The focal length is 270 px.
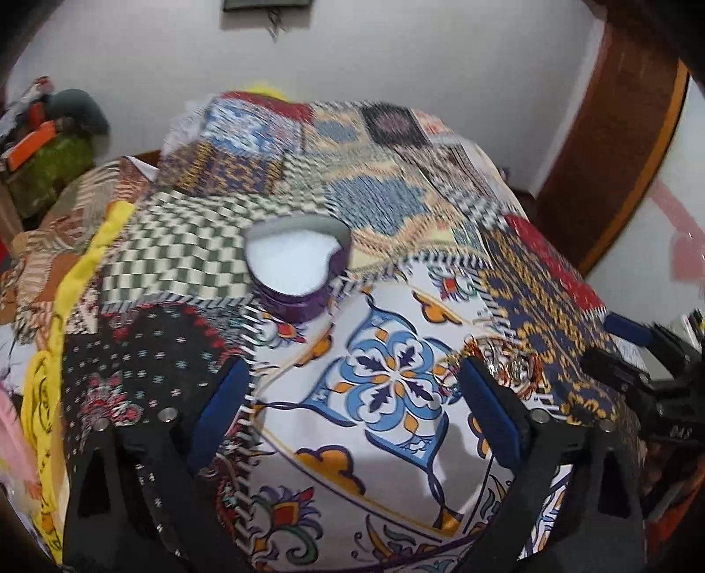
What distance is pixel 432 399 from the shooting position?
14.3cm

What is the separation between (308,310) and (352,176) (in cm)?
23.3

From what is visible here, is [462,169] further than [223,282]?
Yes

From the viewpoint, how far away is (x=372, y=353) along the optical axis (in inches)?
6.52

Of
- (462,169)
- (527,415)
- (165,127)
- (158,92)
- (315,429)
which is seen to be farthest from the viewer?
(165,127)

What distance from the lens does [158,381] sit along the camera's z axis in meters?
0.150

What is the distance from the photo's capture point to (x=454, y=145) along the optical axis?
0.598m

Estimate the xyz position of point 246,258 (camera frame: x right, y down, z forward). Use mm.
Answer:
(-90, -21, 216)

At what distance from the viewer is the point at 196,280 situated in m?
0.225

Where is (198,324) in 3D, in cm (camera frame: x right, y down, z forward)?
(-12.9, 3.3, 19.8)

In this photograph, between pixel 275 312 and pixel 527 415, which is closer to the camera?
pixel 527 415

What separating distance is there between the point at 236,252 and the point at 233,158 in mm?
248

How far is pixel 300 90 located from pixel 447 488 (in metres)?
1.456

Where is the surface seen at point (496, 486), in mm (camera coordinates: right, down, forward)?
(72, 101, 93)

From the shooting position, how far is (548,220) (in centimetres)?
163.0

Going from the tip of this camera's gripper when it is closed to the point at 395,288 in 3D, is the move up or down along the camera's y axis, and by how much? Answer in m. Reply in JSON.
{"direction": "up", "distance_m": 0.032}

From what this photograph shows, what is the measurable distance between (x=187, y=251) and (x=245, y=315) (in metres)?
0.098

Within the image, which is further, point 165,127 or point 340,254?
point 165,127

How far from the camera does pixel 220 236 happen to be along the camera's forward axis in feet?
0.853

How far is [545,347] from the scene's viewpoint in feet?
0.576

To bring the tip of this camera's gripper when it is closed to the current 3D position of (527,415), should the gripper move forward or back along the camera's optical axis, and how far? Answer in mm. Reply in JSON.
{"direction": "back", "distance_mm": 68}

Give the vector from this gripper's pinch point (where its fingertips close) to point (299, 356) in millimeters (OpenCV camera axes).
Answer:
(-39, 18, 58)

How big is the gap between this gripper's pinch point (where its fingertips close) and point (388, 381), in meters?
0.037

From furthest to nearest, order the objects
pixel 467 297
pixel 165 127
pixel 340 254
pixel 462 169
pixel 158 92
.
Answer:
pixel 165 127 → pixel 158 92 → pixel 462 169 → pixel 340 254 → pixel 467 297

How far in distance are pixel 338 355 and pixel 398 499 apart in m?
0.099

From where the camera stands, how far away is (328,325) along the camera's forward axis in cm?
20.8

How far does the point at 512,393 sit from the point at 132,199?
928mm
